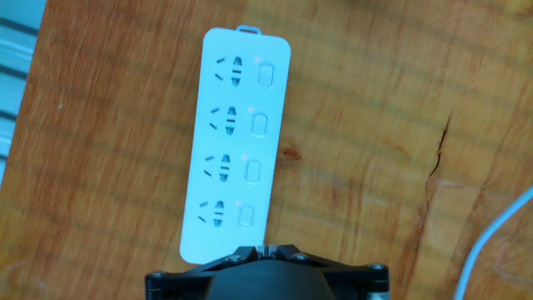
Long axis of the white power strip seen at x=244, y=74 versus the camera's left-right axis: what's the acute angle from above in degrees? 82 deg
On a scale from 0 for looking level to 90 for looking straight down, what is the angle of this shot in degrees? 81 deg
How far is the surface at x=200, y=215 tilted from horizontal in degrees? 1 deg
